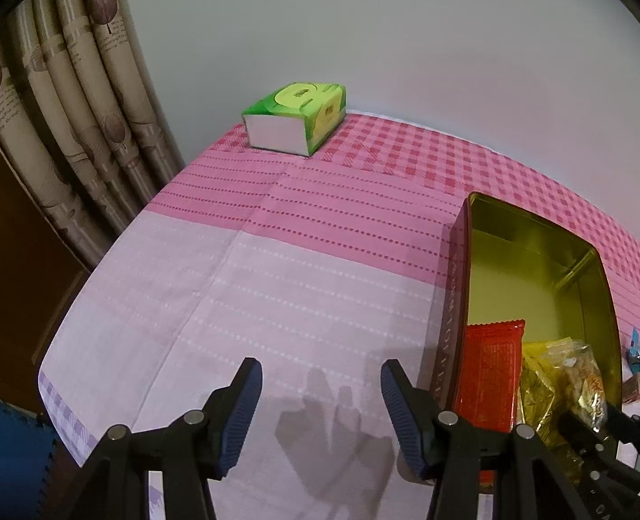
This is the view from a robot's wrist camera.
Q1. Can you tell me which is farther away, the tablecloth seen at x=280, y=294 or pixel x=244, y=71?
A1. pixel x=244, y=71

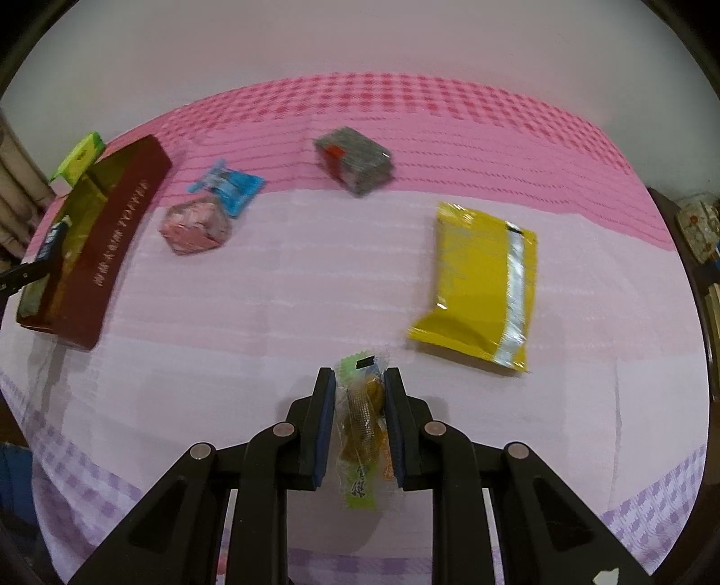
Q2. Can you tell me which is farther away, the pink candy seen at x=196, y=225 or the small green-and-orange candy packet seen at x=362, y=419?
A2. pink candy

